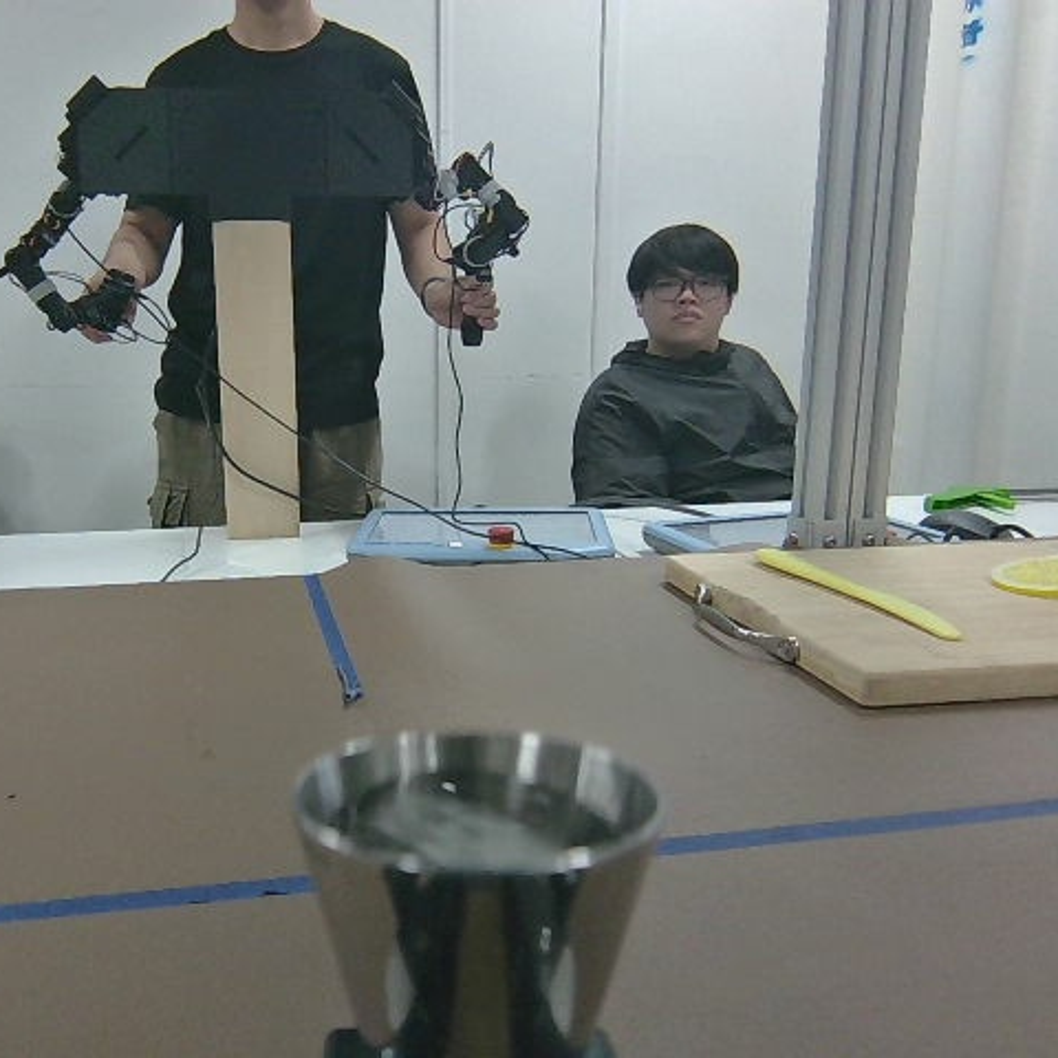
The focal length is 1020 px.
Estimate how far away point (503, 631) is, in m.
0.593
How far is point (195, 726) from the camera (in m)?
0.465
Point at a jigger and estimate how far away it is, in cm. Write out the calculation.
Location: (492, 915)
Edge pixels: (318, 894), (635, 894)
Span in the image = 635 - 318 = 317 px
True span ~ 5.7 cm
Depth = focal length * true span / span in the image = 1020 * 5.7 / 317 = 18.3 cm
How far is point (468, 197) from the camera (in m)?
1.310
